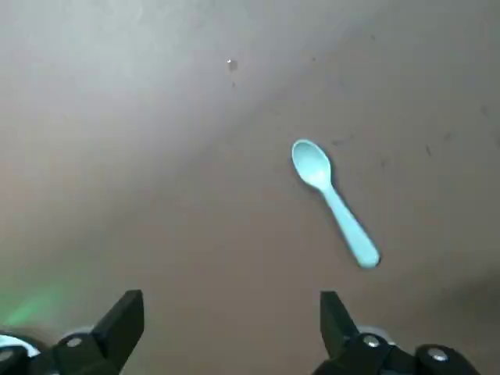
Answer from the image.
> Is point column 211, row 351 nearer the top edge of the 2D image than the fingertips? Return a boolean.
false
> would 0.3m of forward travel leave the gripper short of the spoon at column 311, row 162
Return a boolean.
false
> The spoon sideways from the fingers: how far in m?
right by 0.070
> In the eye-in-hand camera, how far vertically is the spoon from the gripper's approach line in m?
up by 0.064
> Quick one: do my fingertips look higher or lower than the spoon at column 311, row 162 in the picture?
lower
